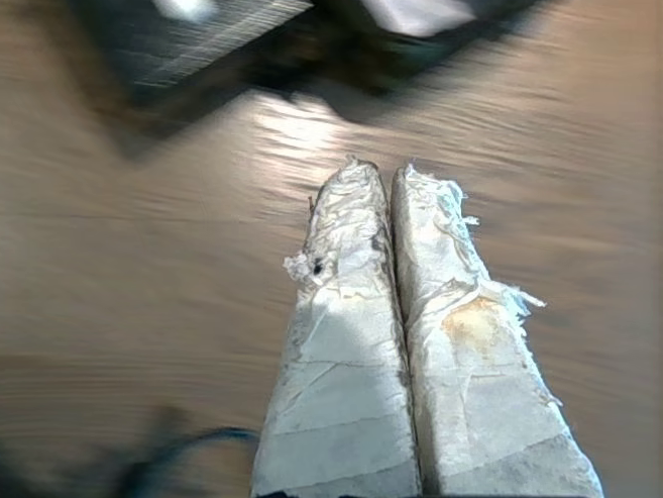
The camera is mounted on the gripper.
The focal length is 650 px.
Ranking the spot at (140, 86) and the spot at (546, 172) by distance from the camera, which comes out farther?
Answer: spot at (546, 172)
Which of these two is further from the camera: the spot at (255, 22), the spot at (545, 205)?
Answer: spot at (545, 205)
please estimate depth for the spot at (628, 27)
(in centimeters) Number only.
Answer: 72.0
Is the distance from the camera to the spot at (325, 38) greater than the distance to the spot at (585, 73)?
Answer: No
